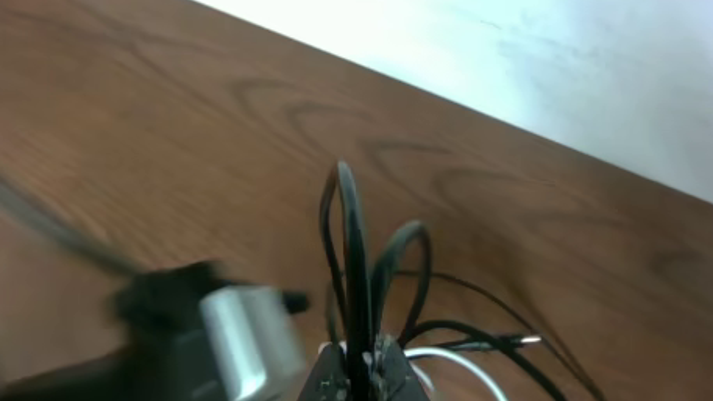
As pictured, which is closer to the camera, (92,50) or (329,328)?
(329,328)

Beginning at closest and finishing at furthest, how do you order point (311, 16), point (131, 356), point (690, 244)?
point (131, 356)
point (690, 244)
point (311, 16)

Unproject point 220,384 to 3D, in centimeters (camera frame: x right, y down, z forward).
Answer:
(-4.9, 6.7, 18.3)

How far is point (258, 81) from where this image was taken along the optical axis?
26.45 inches

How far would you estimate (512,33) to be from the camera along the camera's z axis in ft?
1.627

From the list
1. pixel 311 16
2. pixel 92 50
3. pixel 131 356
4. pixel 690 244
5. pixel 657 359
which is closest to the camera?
pixel 131 356

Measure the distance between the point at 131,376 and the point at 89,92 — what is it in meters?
0.579

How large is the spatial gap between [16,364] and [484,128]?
59.1 centimetres

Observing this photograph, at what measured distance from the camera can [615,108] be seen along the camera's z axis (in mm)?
510

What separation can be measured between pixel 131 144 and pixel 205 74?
13.5 cm

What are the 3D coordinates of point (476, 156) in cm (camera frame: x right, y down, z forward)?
(14.2, -5.1, 60.1)

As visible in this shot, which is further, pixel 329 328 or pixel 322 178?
pixel 322 178

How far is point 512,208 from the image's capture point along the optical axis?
0.571 meters

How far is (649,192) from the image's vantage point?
0.566 m

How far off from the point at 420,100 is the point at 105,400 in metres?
0.514

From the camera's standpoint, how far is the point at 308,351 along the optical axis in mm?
518

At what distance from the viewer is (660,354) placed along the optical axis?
49.4 centimetres

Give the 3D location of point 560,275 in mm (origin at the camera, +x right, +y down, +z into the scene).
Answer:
(216, 79, 534)

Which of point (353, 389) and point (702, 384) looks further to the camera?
point (702, 384)

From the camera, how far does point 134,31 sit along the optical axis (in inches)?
28.60

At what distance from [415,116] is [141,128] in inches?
13.94

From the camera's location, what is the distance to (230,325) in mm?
185

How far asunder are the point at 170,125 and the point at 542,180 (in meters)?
0.464
